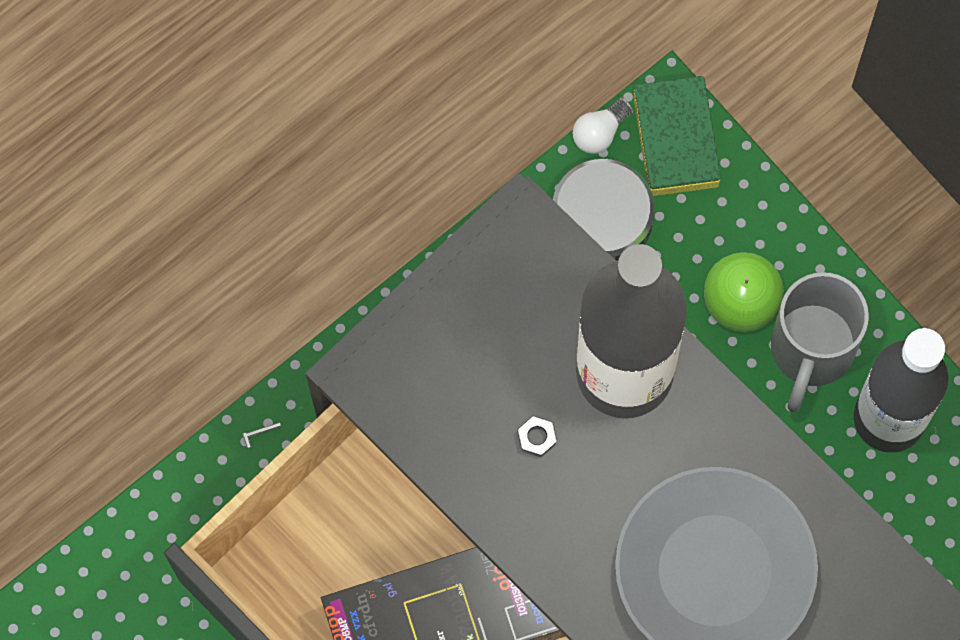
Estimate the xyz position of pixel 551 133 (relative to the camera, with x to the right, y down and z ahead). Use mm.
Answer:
(76, -199, 3457)

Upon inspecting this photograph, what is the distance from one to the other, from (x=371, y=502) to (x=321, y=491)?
0.137ft

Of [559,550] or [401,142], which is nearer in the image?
[559,550]

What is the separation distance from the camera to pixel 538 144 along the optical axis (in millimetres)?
3454

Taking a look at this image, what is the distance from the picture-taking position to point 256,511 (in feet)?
8.482

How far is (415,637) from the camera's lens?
100.67 inches

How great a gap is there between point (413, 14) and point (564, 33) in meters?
0.164

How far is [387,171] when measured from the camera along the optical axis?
3.448 metres

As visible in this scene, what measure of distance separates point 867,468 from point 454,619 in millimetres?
367

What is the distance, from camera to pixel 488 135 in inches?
136.11

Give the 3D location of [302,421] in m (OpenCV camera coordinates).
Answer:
(-0.146, 0.084, 2.662)

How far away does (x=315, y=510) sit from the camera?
8.613 feet

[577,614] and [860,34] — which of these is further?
[860,34]

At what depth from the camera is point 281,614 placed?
2604mm

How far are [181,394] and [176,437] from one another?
46 mm

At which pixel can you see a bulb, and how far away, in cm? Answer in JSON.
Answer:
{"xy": [600, 127], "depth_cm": 269.0}

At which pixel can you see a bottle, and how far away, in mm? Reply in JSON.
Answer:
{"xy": [630, 334], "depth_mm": 2293}

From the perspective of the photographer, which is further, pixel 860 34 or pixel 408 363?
pixel 860 34

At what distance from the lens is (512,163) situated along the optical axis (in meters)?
3.449
